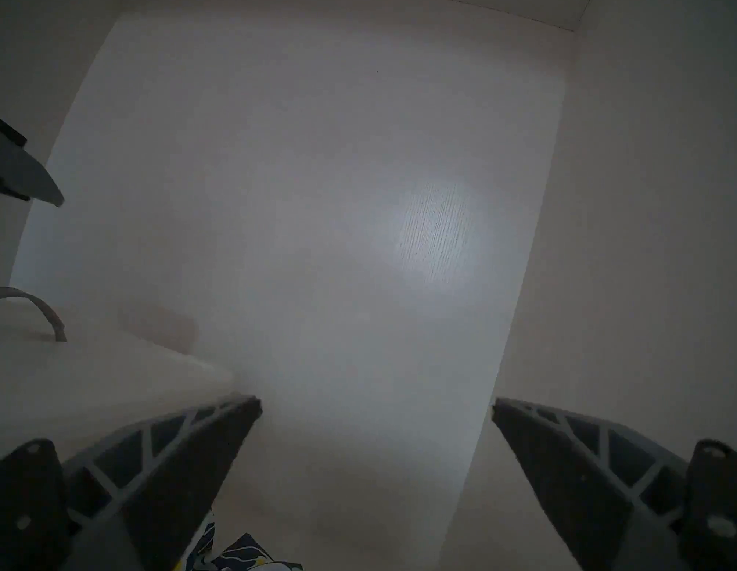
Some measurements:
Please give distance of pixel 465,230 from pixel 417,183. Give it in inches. roughly 4.1 inches
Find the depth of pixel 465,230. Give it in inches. roughly 20.9 inches
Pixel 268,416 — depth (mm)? roughly 539 millimetres
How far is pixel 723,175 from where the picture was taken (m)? roughly 0.173 metres
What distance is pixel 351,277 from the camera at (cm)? roughly 54.6 centimetres
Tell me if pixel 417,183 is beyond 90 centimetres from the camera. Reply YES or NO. NO
